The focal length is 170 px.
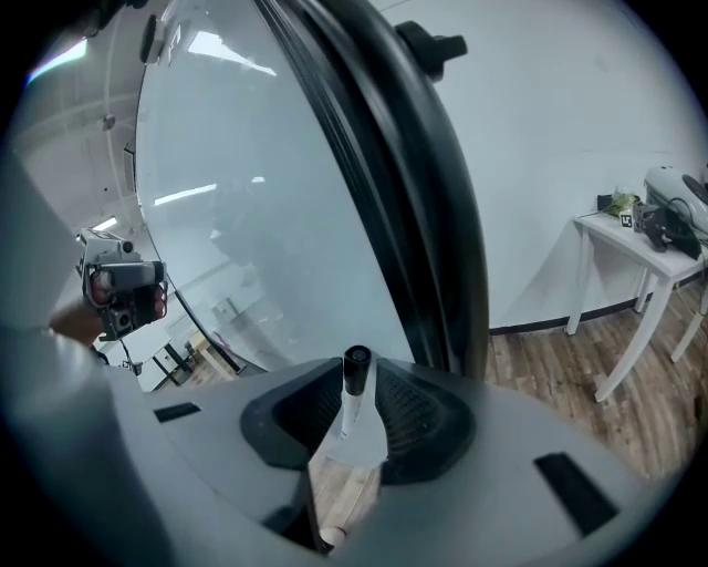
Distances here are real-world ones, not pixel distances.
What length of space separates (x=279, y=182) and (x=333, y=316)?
0.292ft

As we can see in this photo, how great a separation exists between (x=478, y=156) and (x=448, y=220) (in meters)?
0.925

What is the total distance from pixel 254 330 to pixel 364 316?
189mm

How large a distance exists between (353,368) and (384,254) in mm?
78

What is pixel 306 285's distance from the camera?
108 mm

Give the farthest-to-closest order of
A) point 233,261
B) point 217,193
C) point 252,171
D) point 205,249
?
point 205,249, point 233,261, point 217,193, point 252,171

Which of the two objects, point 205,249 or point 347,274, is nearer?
point 347,274

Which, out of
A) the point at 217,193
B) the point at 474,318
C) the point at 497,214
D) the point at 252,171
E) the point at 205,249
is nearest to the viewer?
the point at 474,318

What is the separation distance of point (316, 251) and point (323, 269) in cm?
1.1

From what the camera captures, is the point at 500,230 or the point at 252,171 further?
the point at 500,230

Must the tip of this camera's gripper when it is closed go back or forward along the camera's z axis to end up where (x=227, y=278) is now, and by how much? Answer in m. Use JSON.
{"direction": "forward", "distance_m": 0.061}

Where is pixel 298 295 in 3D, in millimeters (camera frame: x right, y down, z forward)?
(-43, 11, 119)

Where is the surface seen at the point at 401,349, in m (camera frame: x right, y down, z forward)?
(0.028, 0.045, 0.101)

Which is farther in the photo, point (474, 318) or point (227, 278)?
point (227, 278)

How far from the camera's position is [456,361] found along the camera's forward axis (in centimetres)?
7.5

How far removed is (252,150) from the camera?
0.240 ft

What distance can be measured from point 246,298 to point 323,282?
0.410 ft

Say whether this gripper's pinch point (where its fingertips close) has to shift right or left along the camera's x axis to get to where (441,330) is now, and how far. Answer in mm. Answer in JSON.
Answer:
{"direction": "right", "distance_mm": 46}

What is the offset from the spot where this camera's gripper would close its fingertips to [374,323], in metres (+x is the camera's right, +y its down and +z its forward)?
(0.018, -0.026, -0.007)

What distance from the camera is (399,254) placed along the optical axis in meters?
0.065

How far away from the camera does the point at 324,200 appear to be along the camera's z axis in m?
0.073

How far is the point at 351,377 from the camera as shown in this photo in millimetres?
106

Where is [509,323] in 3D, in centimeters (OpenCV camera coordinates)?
(105.1, 30.4, 89.4)

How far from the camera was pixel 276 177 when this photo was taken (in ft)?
0.253

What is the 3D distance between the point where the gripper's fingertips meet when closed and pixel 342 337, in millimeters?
18

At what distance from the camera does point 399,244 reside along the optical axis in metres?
0.063

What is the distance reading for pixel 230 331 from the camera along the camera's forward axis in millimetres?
291
